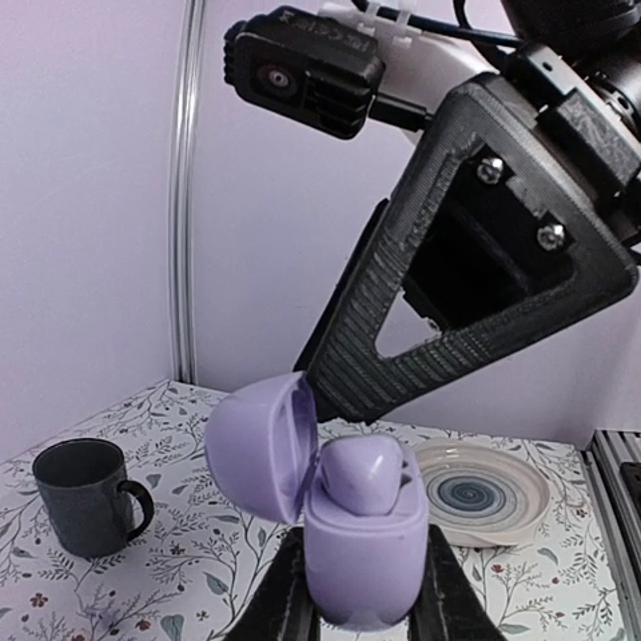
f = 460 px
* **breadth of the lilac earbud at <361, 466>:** 1.2cm
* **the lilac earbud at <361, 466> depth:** 6.5cm
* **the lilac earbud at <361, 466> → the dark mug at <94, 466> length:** 43.0cm
